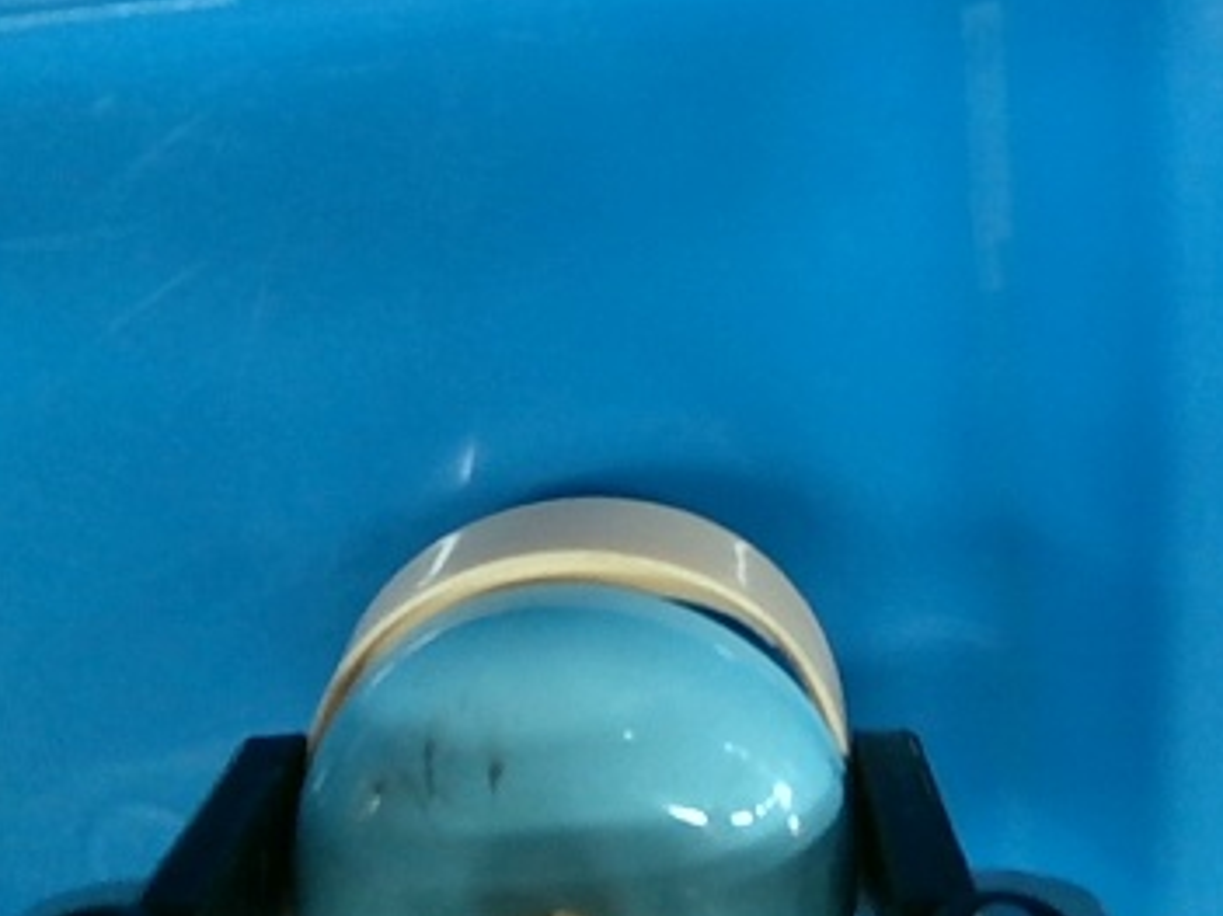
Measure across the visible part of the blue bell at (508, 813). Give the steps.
Actual size ≈ 5.4 cm
Edges: (301, 813), (851, 813)
Apparent size = 851 - 301 = 550 px
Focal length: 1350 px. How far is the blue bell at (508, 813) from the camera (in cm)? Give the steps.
Depth = focal length * actual size / apparent size = 1350 * 5.4 / 550 = 13.3 cm
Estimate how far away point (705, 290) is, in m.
0.15
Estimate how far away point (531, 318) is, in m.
0.16
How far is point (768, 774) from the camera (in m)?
0.13
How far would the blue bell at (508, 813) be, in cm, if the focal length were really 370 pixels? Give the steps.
Depth = focal length * actual size / apparent size = 370 * 5.4 / 550 = 3.6 cm
